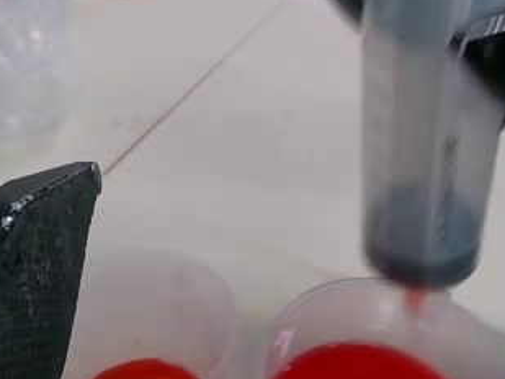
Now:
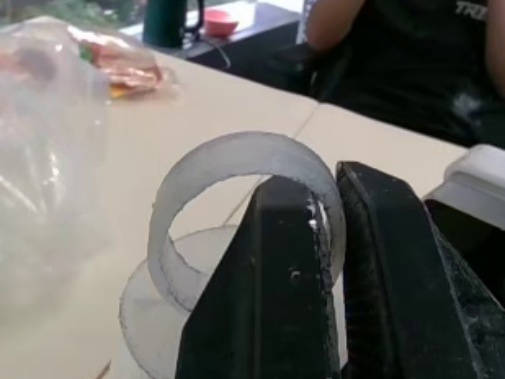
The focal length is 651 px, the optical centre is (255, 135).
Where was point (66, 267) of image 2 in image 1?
[50, 122]
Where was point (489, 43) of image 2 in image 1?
out of view
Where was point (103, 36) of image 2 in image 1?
out of view
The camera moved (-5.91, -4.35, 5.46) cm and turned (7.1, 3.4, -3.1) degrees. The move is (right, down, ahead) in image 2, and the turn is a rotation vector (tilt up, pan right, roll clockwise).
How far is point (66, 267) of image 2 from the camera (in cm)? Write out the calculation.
Match in image 1: (50, 122)
Lens distortion: small
Corrected for the turn = (50, 122) rotated by (-7.1, -3.4, 3.1) degrees = (5, 191)
Disparity in y = 191 − 267 = -76 px
Pixels from centre = 191 − 135 = 56 px
Depth = (focal length × move down − pixels from centre × move ahead) / disparity = (651 × (-4.35) − 56 × 5.46) / (-76) = (-2831.85 − 305.76) / (-76) = -3137.61 / (-76) = 41.3 cm
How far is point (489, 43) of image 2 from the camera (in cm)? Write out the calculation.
Match in image 1: out of view, so can't triangulate
Depth ≈ 106.8 cm
